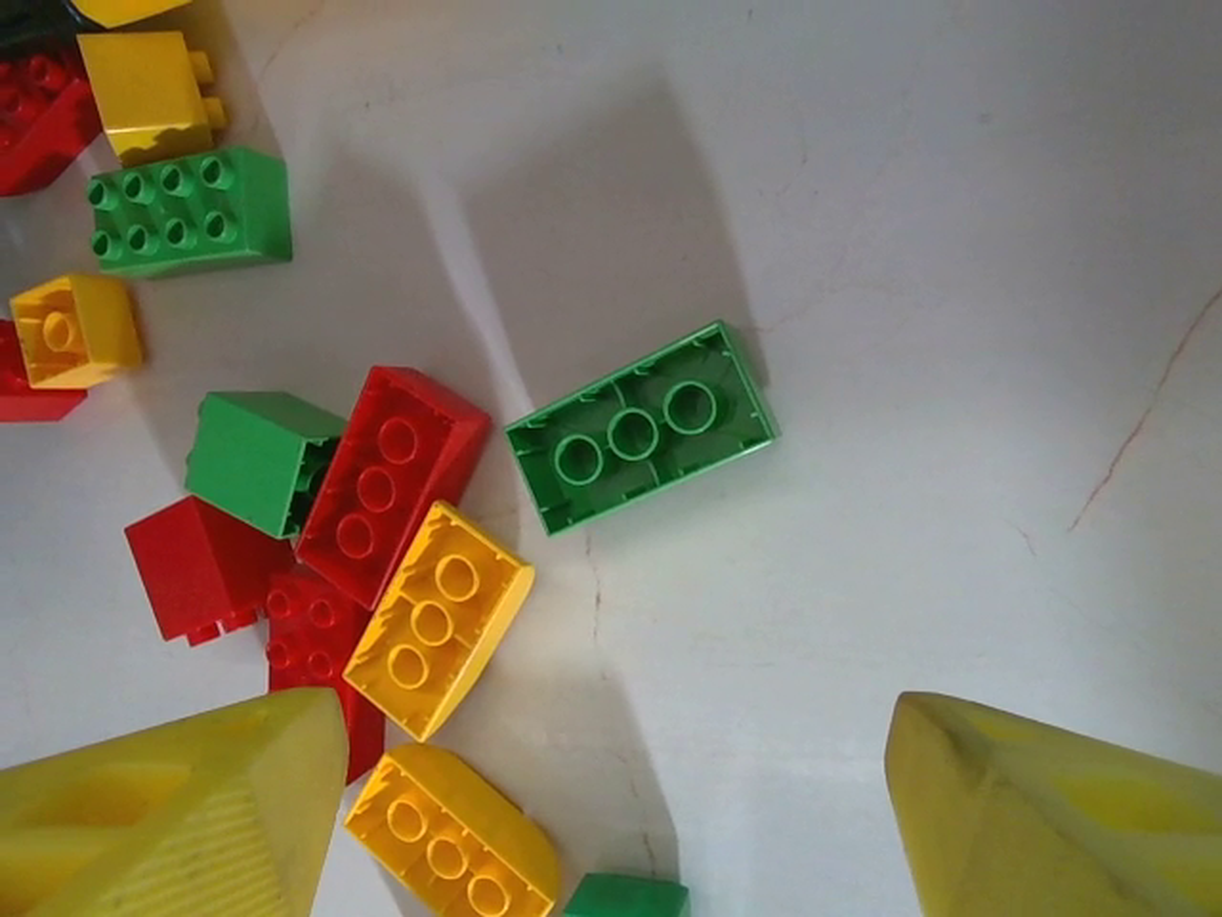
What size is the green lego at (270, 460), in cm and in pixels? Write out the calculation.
Real size: about 3.9 cm
Edge pixels: (198, 428), (320, 483)
Apparent size = sqrt((320 - 198)^2 + (483 - 428)^2) = 134 px
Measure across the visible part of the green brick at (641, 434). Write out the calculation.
Real size: about 3.2 cm
Edge pixels: (614, 373), (665, 488)
Apparent size = sqrt((665 - 614)^2 + (488 - 373)^2) = 126 px
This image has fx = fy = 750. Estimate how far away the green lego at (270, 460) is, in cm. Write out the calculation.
Distance from the camera = focal length * real size / apparent size = 750 * 3.9 / 134 = 21.8 cm
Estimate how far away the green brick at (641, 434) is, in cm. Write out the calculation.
Distance from the camera = focal length * real size / apparent size = 750 * 3.2 / 126 = 19.0 cm
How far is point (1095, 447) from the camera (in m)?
0.17
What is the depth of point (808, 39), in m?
0.19
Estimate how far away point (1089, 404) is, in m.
0.17
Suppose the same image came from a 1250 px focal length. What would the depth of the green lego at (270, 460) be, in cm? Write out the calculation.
Distance from the camera = focal length * real size / apparent size = 1250 * 3.9 / 134 = 36.4 cm
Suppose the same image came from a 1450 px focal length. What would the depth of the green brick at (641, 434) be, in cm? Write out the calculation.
Distance from the camera = focal length * real size / apparent size = 1450 * 3.2 / 126 = 36.8 cm
